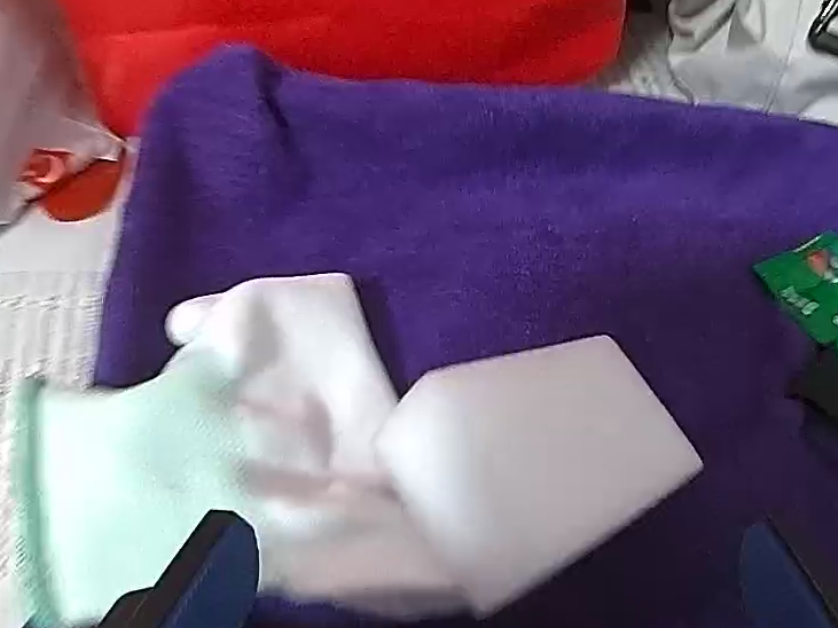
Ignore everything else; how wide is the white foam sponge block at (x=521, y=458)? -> Maybe 53 millimeters.
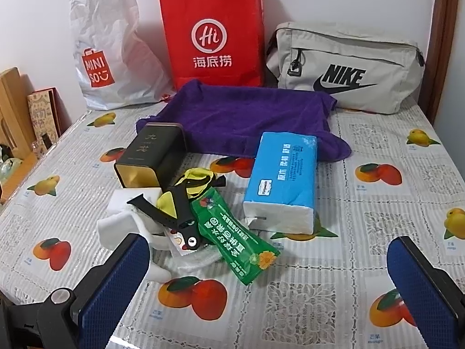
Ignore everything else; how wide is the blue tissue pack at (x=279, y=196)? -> Maybe 85 millimeters.
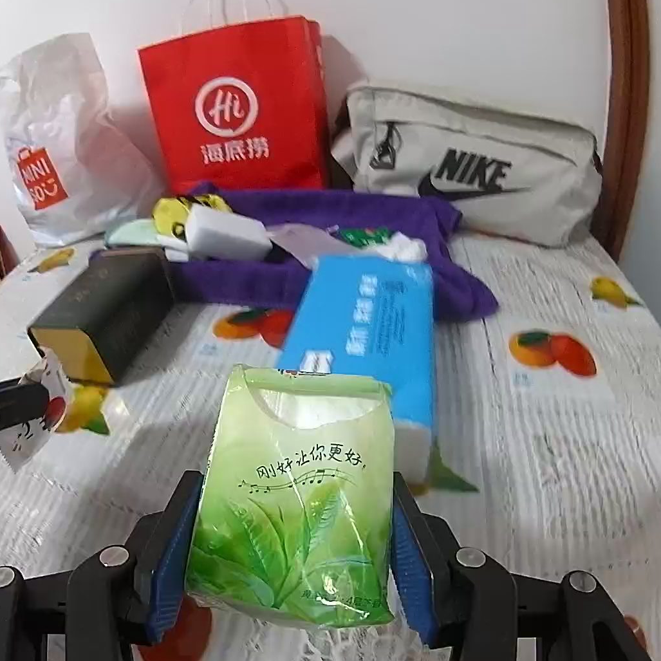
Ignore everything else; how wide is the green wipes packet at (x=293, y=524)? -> Maybe 50 millimeters.
